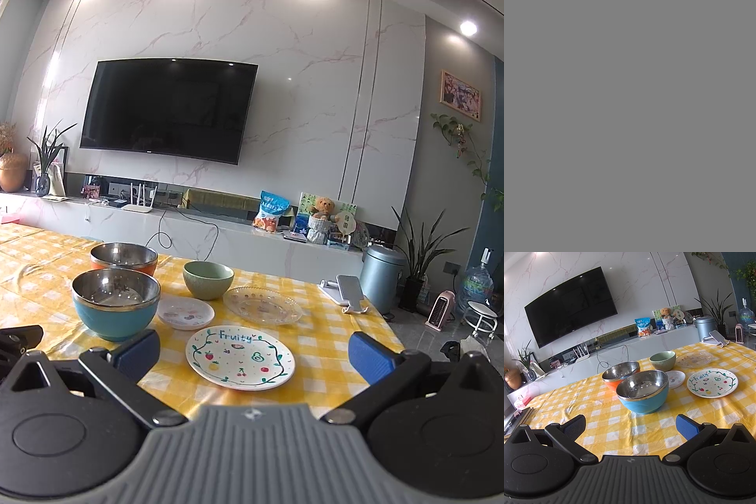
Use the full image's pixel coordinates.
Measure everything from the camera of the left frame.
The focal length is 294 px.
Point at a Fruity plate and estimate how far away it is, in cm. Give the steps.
Pixel: (240, 359)
Edge pixels: (185, 347), (294, 369)
Apparent span = √((294 − 185)² + (369 − 347)²) = 111 px
Actual span ≈ 14.1 cm
Distance = focal length × actual span ÷ apparent span = 294 × 14.1 ÷ 111 = 37.3 cm
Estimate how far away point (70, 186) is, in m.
1.915
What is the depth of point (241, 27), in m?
1.521
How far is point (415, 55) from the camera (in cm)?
149.3
